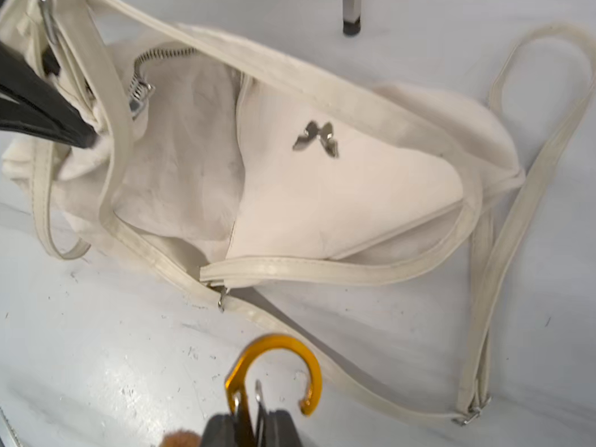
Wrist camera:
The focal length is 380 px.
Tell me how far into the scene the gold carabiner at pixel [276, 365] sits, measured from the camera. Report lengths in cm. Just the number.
27
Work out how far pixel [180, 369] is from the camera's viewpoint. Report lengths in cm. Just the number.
28
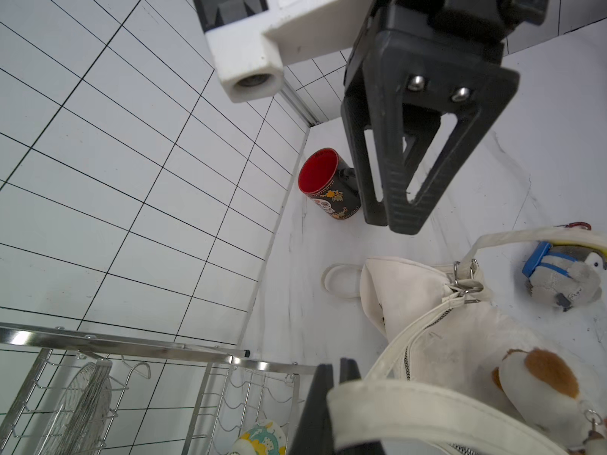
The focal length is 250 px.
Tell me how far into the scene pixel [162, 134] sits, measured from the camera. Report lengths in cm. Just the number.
54
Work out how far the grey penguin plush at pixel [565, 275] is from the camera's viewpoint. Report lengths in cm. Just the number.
24
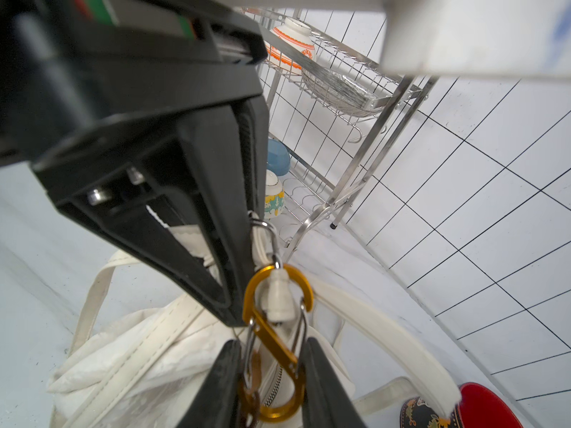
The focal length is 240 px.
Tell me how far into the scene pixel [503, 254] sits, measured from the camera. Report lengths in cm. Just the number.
47
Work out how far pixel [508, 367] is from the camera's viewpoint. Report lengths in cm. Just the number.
49
